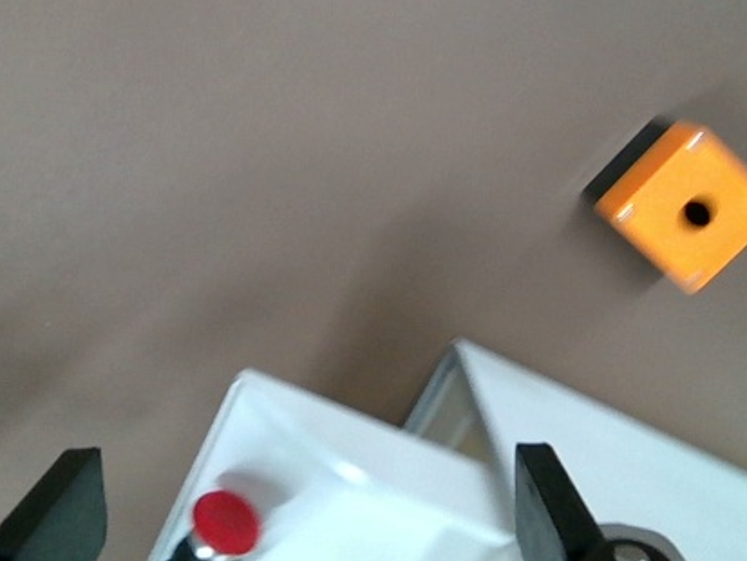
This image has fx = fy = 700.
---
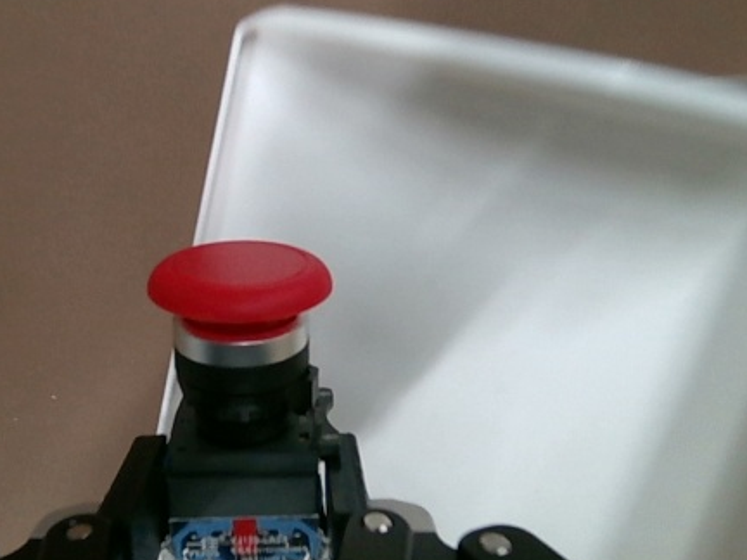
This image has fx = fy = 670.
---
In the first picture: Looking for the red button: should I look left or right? left
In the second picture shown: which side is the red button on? left
